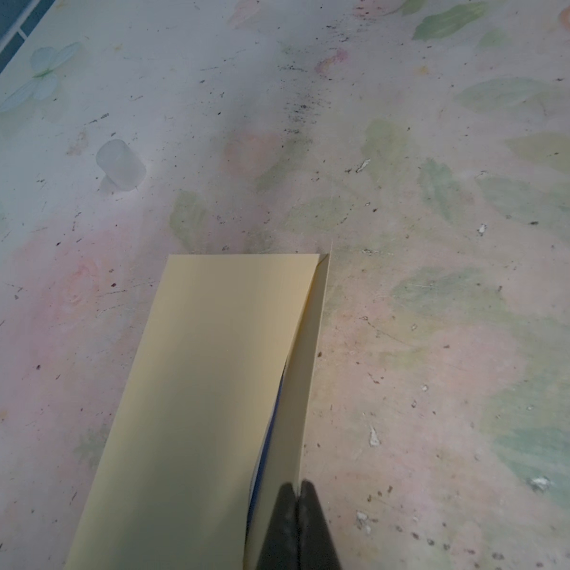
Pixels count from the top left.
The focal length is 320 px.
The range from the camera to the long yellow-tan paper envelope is 16.9 cm.
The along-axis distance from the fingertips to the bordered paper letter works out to 5.1 cm.
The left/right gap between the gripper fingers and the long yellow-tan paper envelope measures 4.5 cm left.
